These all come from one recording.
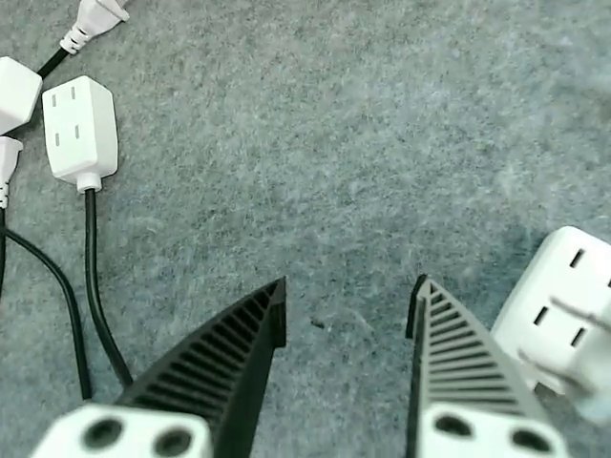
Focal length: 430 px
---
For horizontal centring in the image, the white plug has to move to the right.
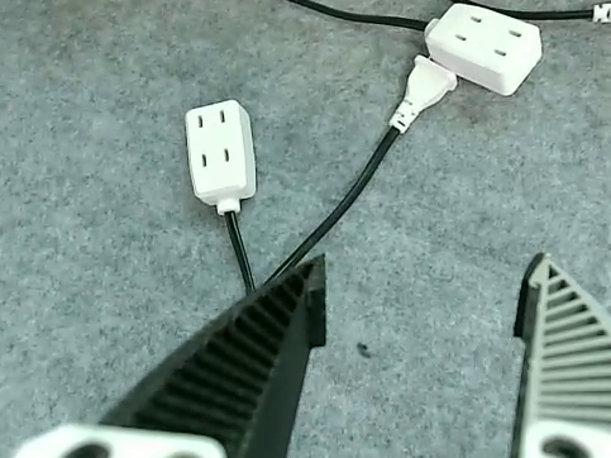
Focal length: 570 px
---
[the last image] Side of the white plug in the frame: right.
